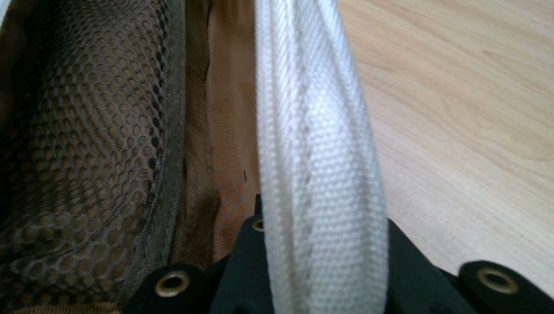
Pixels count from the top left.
**Question:** Compared with the spot at pixel (486, 178), is the spot at pixel (457, 90) closer to the camera?
[A] No
[B] Yes
**Answer:** [A]

**Question:** Compared with the spot at pixel (491, 105), is the spot at pixel (456, 219) closer to the camera?
[A] Yes
[B] No
**Answer:** [A]

**Question:** Where along the depth axis is the spot at pixel (521, 220), counting from the camera?
[A] 27.3 cm
[B] 17.6 cm
**Answer:** [B]

**Question:** If I drew a straight line from the spot at pixel (431, 242) to the spot at pixel (457, 90), how long would it be?
[A] 12.4 cm
[B] 6.2 cm
[C] 25.0 cm
[D] 50.3 cm
**Answer:** [A]

**Question:** Between the spot at pixel (521, 220) and the spot at pixel (486, 178), what's the distance?
[A] 5.5 cm
[B] 3.1 cm
[C] 1.8 cm
[D] 9.6 cm
**Answer:** [B]

**Question:** Distance between the spot at pixel (456, 219) and the spot at pixel (549, 219) please
[A] 5.2 cm
[B] 3.6 cm
[C] 2.5 cm
[D] 7.5 cm
**Answer:** [A]

